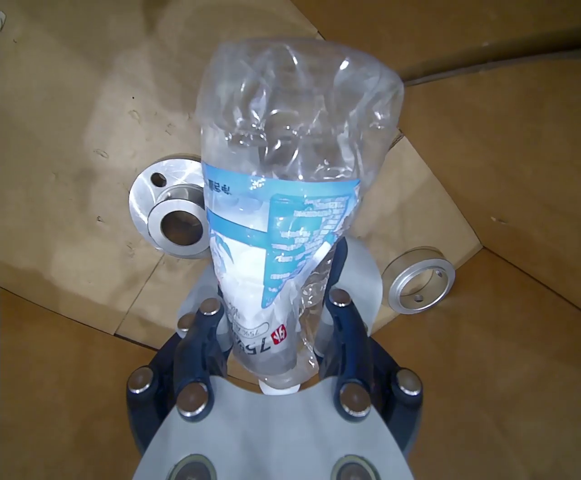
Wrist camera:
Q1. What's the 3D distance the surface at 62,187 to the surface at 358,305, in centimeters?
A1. approx. 15.5 centimeters

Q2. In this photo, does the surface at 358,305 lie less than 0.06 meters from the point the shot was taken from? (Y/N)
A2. N

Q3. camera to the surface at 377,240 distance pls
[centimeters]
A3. approx. 14.7 centimeters

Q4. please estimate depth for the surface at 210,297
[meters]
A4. approx. 0.089 meters

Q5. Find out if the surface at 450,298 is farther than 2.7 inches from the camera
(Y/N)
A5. Y

